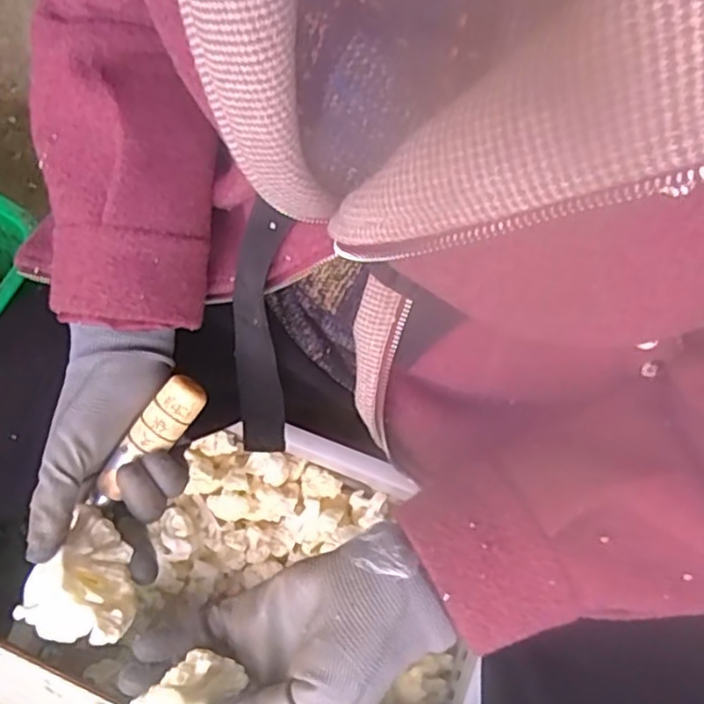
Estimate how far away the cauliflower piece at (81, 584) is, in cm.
38.1
